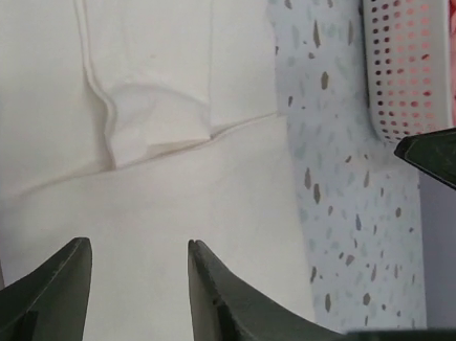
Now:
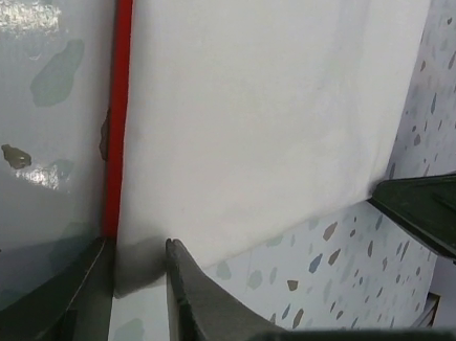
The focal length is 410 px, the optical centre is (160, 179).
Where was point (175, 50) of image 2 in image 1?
out of view
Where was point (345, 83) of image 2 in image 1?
hidden
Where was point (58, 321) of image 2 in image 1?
on the gripper
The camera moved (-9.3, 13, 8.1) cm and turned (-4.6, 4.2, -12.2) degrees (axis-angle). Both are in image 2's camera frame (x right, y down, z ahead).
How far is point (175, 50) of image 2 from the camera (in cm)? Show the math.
Same point in image 1: out of view, so can't triangulate
Depth by eye ≈ 14.2 cm
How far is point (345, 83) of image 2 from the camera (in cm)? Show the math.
Same point in image 1: hidden, so can't triangulate
Depth by eye ≈ 23.0 cm
